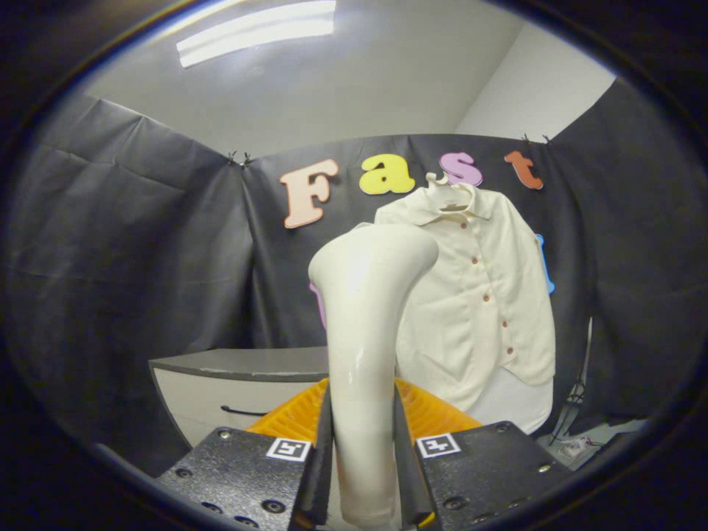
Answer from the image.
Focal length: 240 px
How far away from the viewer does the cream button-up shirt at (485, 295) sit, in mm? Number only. 460
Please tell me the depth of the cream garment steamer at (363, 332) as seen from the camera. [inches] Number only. 4.4
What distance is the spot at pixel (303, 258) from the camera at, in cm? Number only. 89.5
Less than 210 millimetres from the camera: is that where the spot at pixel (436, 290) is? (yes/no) no
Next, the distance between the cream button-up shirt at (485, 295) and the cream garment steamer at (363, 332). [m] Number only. 0.447
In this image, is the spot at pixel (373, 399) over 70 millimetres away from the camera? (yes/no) yes
